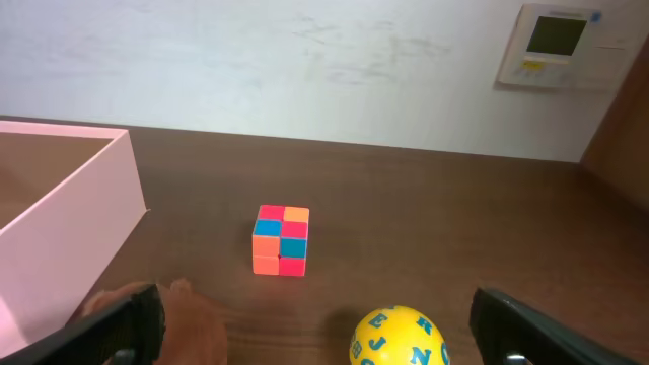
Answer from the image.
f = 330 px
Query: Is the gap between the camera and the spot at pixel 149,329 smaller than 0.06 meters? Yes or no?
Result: No.
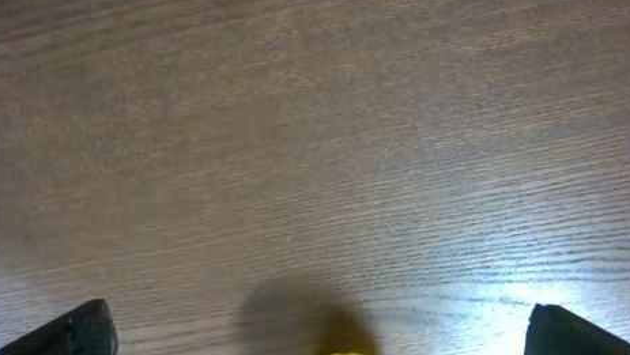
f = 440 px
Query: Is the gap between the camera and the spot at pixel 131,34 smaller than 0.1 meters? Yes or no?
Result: No.
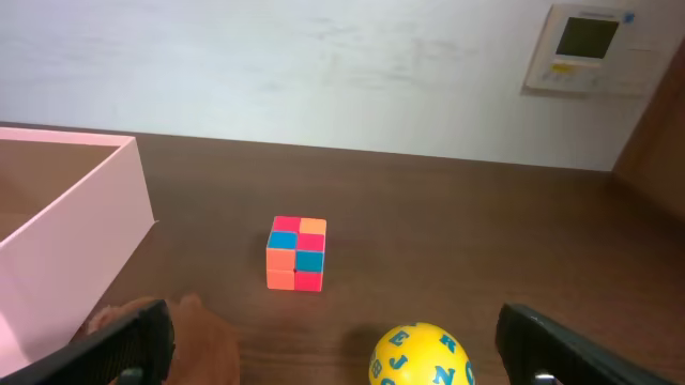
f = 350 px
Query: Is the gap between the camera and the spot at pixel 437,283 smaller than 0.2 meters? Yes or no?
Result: No.
